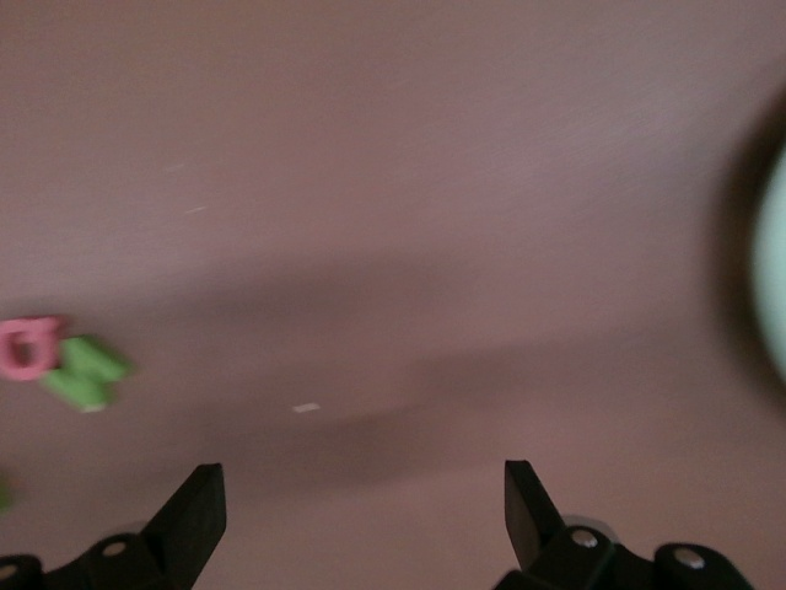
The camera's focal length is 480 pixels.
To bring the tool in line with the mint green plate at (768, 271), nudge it right.
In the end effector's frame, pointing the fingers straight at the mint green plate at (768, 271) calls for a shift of 17.4 centimeters right and 6.6 centimeters up.
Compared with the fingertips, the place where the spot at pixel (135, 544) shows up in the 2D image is lower.
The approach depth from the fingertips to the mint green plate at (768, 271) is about 4.8 centimeters.
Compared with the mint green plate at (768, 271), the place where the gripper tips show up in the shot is lower.
